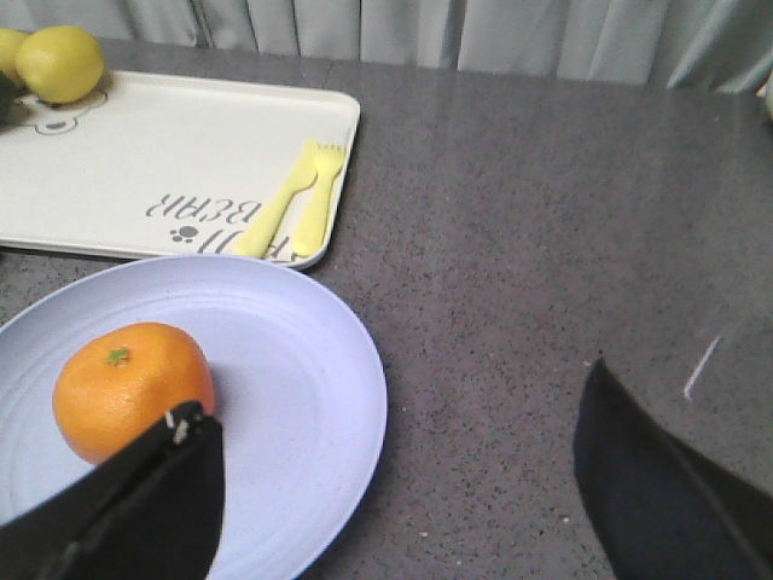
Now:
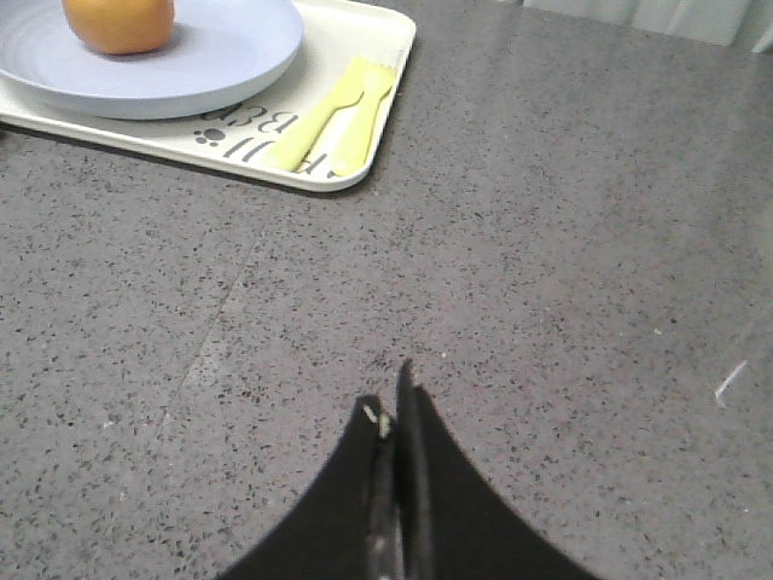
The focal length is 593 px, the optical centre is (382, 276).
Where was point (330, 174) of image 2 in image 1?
[293, 256]
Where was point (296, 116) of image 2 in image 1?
[260, 204]
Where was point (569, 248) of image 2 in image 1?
[508, 296]
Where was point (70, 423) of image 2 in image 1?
hidden
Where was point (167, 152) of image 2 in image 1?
[148, 255]
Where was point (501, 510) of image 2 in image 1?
on the gripper
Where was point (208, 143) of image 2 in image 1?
[183, 240]
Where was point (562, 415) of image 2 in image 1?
[507, 449]
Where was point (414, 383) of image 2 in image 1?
hidden
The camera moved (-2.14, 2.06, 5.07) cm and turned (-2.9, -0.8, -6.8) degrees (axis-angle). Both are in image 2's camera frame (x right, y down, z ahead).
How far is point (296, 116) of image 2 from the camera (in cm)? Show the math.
Match in image 1: (260, 204)
Lens distortion: small
With the camera's turn undone = (260, 204) rotated by (2.9, 0.8, 6.8) degrees = (279, 160)
Disparity in y = 160 - 116 = 44 px
Pixels from centre = 160 - 276 = -116 px
Depth = (focal length · move down - pixels from centre · move ahead) / disparity = (593 · 2.06 - (-116) · 5.07) / 44 = (1221.58 - (-588.12)) / 44 = 1809.7 / 44 = 41.1 cm
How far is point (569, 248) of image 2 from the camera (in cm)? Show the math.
Match in image 1: (508, 296)
Lens distortion: small
With the camera's turn undone = (508, 296) rotated by (2.9, 0.8, 6.8) degrees = (515, 281)
Disparity in x = 515 - 569 = -54 px
Pixels from centre = 515 - 382 = 133 px
Depth = (focal length · move right - pixels from centre · move ahead) / disparity = (593 · (-2.14) - 133 · 5.07) / (-54) = (-1269.02 - 674.31) / (-54) = -1943.33 / (-54) = 36.0 cm
